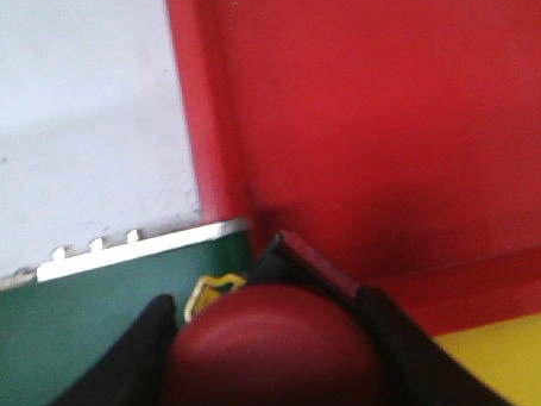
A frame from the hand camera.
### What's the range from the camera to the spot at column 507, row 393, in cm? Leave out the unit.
29.5

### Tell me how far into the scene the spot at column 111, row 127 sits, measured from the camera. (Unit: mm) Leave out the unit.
293

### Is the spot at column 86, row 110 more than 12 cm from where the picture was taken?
Yep.

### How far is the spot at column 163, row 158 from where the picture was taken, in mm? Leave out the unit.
292

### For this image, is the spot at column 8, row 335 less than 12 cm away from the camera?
Nope.

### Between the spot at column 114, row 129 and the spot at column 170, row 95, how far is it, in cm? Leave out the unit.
3.3

